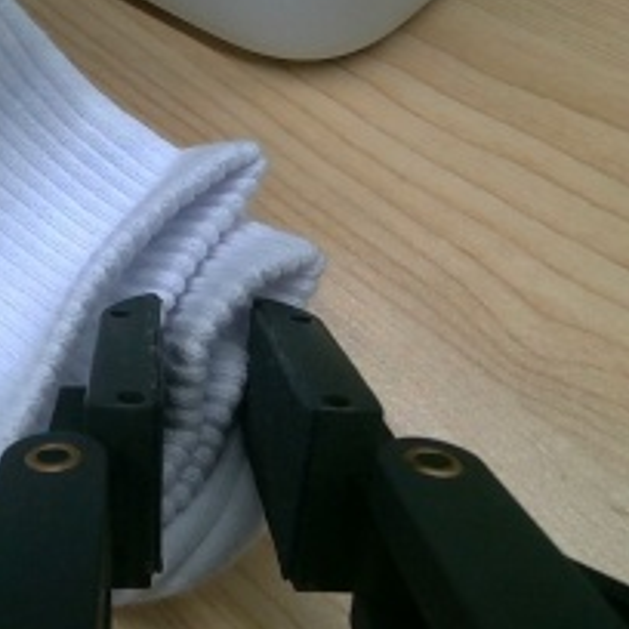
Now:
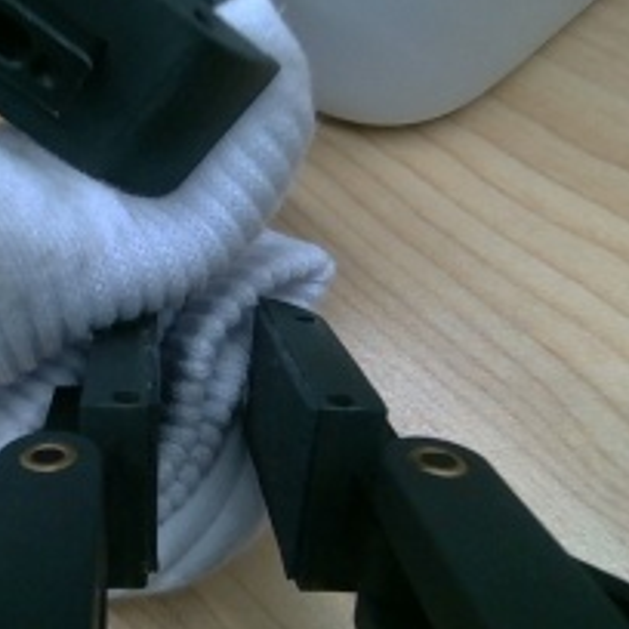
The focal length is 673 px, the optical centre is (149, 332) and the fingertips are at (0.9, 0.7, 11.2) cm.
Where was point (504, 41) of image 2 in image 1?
out of view
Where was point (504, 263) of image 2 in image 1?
[422, 180]
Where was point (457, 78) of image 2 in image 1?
[371, 13]
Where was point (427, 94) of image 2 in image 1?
[343, 28]
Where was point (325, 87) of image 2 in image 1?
[240, 20]
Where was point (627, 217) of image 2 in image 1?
[531, 133]
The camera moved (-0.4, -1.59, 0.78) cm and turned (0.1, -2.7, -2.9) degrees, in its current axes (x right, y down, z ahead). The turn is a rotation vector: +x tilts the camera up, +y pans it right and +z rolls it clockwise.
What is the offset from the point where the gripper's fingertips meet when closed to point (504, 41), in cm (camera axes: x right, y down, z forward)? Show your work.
Same point in image 1: out of view, so can't triangulate
Estimated depth ≈ 13.8 cm
Right of the camera = (x - centre x) * depth / focal length = (504 - 149) * 13.8 / 673 = 7.3 cm
Down from the camera = (y - centre y) * depth / focal length = (41 - 332) * 13.8 / 673 = -6.0 cm
From the fingertips = (right, down, depth) - fingertips = (7.3, -6.0, 13.8) - (0.9, 0.7, 11.2) = (6.4, -6.7, 2.6) cm
Between the fingers? no
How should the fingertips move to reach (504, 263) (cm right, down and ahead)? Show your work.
Same point in image 1: (422, 180)
Lens distortion: small
Corrected for the turn = (422, 180) rotated by (-0.1, 2.7, 2.9) degrees = (467, 193)
Disparity in y = 193 - 263 = -70 px
Pixels from centre = 193 - 332 = -139 px
Depth = (focal length * move down - pixels from centre * move ahead) / disparity = (673 * (-1.59) - (-139) * 0.78) / (-70) = (-1070.07 - (-108.42)) / (-70) = -961.65 / (-70) = 13.7 cm
Right of the camera = (x - centre x) * depth / focal length = (504 - 149) * 13.7 / 673 = 7.2 cm
Down from the camera = (y - centre y) * depth / focal length = (263 - 332) * 13.7 / 673 = -1.4 cm
From the fingertips = (right, down, depth) - fingertips = (7.2, -1.4, 13.7) - (0.9, 0.7, 11.2) = (6.3, -2.1, 2.5) cm
Between the fingers? no
